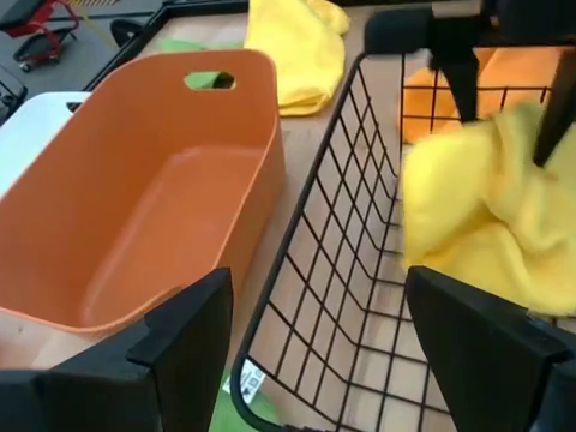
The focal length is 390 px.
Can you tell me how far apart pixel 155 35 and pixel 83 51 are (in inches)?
110.52

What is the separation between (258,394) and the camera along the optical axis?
0.861ft

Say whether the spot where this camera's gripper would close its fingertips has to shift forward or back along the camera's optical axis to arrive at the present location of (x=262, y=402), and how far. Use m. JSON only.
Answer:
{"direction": "forward", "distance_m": 0.149}

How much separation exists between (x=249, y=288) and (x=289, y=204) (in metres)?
0.099

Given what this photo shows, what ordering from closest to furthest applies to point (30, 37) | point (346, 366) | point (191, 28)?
point (346, 366)
point (191, 28)
point (30, 37)

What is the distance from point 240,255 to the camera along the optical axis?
1.076 ft

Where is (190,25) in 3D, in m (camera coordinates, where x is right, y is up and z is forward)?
(-0.180, 0.348, 0.709)

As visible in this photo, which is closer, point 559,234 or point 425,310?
point 425,310

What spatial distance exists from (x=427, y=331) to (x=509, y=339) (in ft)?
0.096

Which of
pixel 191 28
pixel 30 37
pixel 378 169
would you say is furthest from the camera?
pixel 30 37

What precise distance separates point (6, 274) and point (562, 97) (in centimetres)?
40.6

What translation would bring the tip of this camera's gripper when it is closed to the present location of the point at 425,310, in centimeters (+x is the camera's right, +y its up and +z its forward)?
(2.5, -0.2, -1.5)

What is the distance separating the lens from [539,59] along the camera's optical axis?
0.385 meters

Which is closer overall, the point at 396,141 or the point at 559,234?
the point at 559,234

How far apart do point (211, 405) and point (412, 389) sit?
0.744 ft

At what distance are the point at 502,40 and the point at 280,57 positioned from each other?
1.157 feet

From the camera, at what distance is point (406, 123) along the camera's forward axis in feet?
1.377

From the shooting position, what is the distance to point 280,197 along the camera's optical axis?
1.341ft

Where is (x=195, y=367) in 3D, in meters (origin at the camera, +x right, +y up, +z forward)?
(-0.018, -0.030, 0.075)

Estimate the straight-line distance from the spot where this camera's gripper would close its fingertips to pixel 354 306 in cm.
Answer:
22.1

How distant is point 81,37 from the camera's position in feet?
10.298

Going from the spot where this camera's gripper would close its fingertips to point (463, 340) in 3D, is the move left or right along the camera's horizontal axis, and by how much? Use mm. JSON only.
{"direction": "right", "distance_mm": 27}

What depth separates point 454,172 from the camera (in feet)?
0.781

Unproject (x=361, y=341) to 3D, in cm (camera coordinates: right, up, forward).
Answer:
(5.7, -9.7, 30.0)

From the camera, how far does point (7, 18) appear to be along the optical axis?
2.853 m

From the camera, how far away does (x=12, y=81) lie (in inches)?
112.02

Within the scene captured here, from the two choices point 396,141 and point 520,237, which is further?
point 396,141
